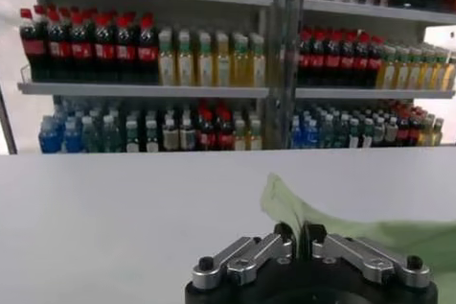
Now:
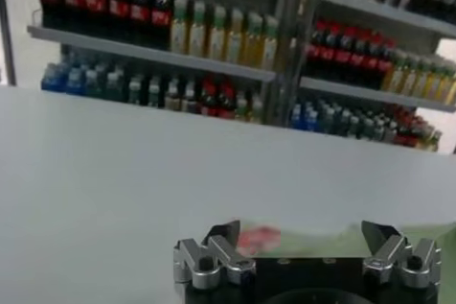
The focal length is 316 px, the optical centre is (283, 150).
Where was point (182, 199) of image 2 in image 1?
[201, 250]
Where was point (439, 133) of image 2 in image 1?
[440, 121]
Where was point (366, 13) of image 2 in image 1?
[349, 15]
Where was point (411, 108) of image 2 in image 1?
[408, 100]
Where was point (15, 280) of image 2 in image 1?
out of view
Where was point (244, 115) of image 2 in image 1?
[244, 136]
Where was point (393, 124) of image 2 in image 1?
[393, 119]
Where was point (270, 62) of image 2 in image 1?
[262, 79]
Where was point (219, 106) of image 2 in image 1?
[218, 131]
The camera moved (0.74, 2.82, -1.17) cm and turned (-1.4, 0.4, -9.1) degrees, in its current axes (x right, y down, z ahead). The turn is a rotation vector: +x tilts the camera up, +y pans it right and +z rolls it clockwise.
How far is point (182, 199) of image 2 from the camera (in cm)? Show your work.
Match in image 1: (201, 250)
Lens distortion: small
With the camera's turn undone = (201, 250) rotated by (1.4, -0.4, 9.1) degrees = (185, 228)
Disparity in y = 228 − 199 = 29 px
Pixels from centre = 228 − 150 = 78 px
Depth = (focal length × move down − pixels from centre × move ahead) ÷ disparity = (316 × 2.82 − 78 × (-1.17)) ÷ 29 = (891.12 − (-91.26)) ÷ 29 = 982.38 ÷ 29 = 33.9 cm
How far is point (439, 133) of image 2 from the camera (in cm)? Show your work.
Match in image 1: (440, 121)
Lens distortion: small
With the camera's turn undone = (440, 121) rotated by (1.4, -0.4, 9.1) degrees = (441, 138)
Disparity in y = 138 − 133 = 5 px, too small to triangulate
Depth by eye ≈ 164.3 cm
